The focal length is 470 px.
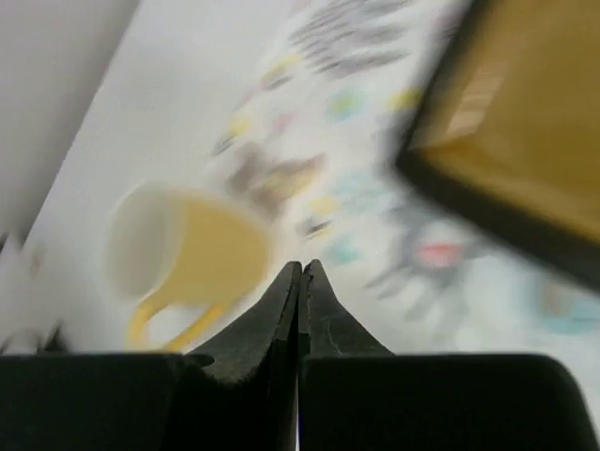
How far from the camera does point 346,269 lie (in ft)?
1.079

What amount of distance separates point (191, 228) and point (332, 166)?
0.382ft

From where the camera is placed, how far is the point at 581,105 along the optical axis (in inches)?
9.79

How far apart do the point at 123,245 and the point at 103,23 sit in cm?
37.3

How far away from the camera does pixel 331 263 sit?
33.8cm

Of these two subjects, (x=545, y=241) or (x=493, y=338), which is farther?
(x=493, y=338)

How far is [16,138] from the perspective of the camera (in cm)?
58.9

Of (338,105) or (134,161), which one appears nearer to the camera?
(338,105)

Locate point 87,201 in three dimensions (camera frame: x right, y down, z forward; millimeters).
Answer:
(-250, -29, 564)

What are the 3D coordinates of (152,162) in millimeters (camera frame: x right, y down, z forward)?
(-154, -65, 496)

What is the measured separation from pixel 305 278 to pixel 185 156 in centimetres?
36.3

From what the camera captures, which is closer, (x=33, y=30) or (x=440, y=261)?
(x=440, y=261)

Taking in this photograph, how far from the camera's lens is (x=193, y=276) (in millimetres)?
308

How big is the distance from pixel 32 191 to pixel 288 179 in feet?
1.427

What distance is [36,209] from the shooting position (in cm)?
65.5

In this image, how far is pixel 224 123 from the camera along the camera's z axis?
0.436 meters

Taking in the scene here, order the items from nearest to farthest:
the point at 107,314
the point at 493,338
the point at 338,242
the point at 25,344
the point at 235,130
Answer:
the point at 493,338
the point at 338,242
the point at 235,130
the point at 107,314
the point at 25,344

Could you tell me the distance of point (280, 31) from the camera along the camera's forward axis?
0.411 m

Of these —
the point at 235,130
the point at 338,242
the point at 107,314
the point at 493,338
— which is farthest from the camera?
the point at 107,314

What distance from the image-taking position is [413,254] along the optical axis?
0.981ft

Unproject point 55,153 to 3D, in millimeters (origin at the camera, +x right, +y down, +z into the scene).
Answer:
(-321, -95, 628)

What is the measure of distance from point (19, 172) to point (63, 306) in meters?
0.193

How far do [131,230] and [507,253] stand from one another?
0.817 ft
